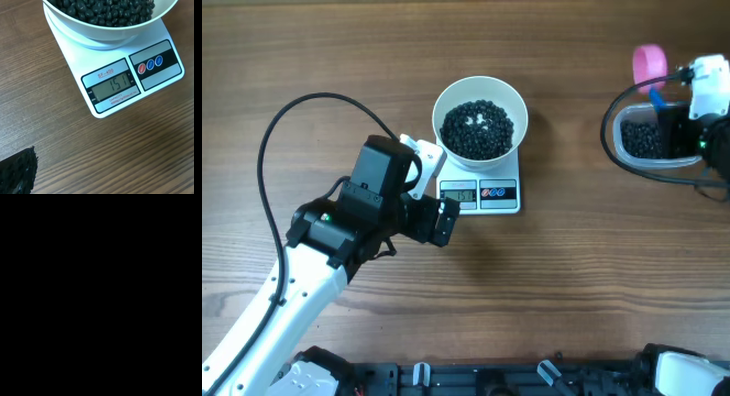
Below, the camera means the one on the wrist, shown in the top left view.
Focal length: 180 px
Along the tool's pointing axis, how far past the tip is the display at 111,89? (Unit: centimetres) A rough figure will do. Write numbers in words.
fifteen centimetres

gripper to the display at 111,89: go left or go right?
left

